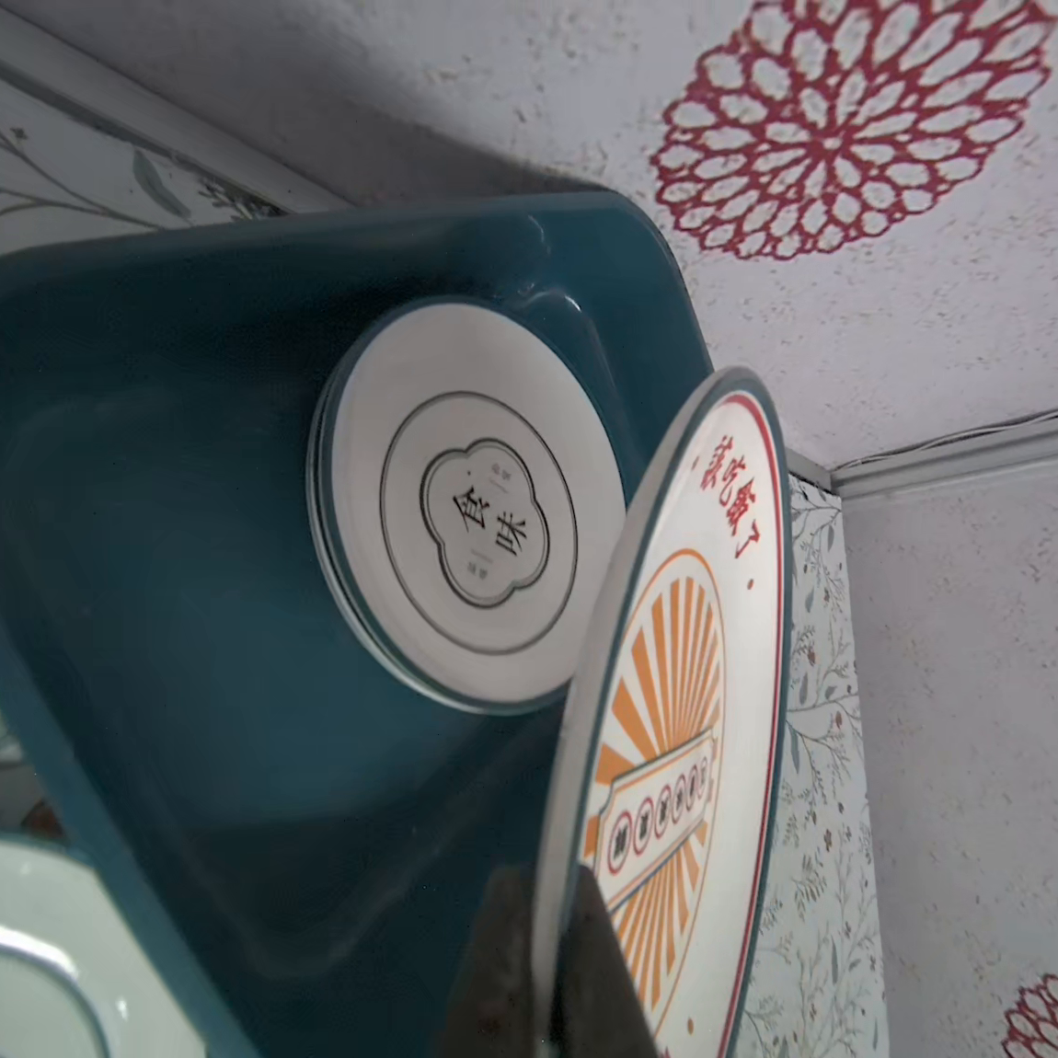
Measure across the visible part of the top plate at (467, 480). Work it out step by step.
Real size ≈ 17.1 cm
Edges: (471, 304), (471, 708)
Apparent size = 708 − 304 = 404 px
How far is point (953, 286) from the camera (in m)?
0.409
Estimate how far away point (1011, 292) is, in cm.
41.4
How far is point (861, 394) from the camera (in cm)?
55.9
